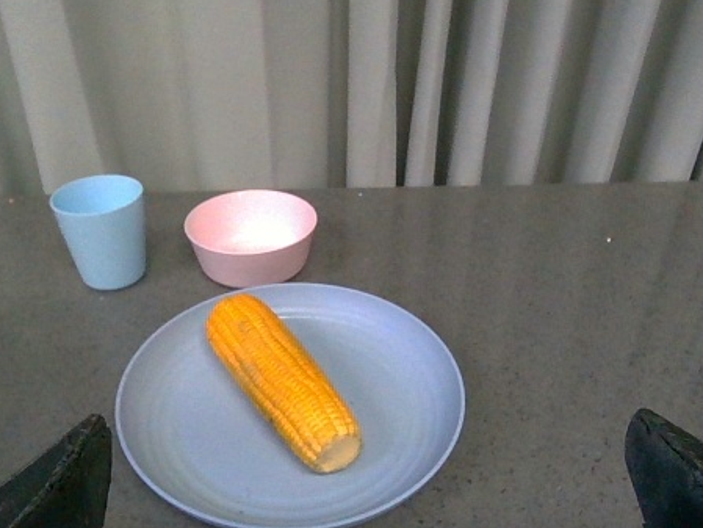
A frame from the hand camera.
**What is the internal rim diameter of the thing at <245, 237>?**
about 11.2 cm

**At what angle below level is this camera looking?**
about 31°

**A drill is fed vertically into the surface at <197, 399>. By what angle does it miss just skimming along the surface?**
about 85°

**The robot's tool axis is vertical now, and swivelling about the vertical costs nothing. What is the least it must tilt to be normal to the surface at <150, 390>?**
about 38°

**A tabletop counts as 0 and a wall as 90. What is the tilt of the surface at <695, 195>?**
about 0°

